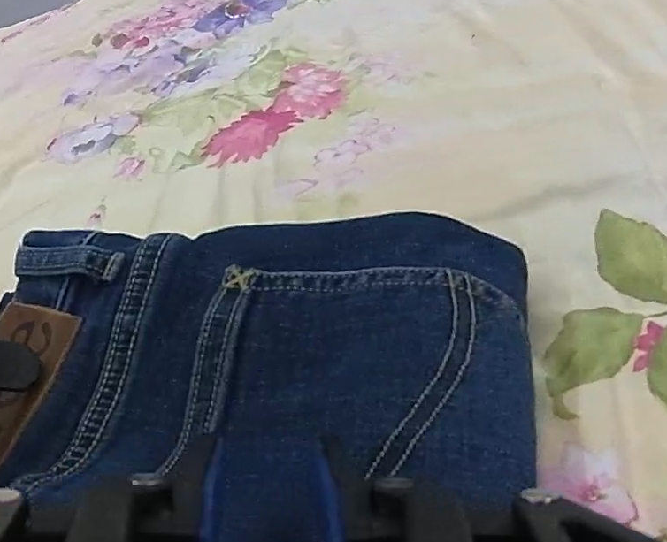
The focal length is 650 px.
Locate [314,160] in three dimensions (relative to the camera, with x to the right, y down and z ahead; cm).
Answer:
(-1.1, -6.5, 38.6)

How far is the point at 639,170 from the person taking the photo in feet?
1.050

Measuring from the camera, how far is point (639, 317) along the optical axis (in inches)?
10.13

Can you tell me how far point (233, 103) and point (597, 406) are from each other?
0.353m

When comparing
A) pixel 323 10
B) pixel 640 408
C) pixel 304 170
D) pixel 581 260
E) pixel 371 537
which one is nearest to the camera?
pixel 371 537

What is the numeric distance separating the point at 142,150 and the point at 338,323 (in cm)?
30.5

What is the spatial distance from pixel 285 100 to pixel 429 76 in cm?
10.2

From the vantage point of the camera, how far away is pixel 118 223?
1.321 feet

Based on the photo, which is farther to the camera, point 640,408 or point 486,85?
point 486,85

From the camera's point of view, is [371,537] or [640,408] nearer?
[371,537]

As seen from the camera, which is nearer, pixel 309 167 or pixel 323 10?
pixel 309 167

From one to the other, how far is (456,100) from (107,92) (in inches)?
13.55

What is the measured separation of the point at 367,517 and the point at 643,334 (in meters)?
0.199

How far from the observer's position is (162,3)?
76.9 cm

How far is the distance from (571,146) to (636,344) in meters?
0.135

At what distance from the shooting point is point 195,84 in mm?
538

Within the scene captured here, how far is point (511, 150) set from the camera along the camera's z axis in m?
0.349

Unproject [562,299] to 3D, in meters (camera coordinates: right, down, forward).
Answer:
(0.097, 0.011, 0.271)

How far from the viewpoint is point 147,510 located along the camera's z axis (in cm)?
9.0

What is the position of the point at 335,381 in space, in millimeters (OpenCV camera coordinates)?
(1, 34, 203)

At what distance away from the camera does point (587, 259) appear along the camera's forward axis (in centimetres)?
28.4

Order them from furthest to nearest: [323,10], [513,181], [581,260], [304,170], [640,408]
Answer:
[323,10]
[304,170]
[513,181]
[581,260]
[640,408]

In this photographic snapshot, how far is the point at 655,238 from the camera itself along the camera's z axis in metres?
0.286
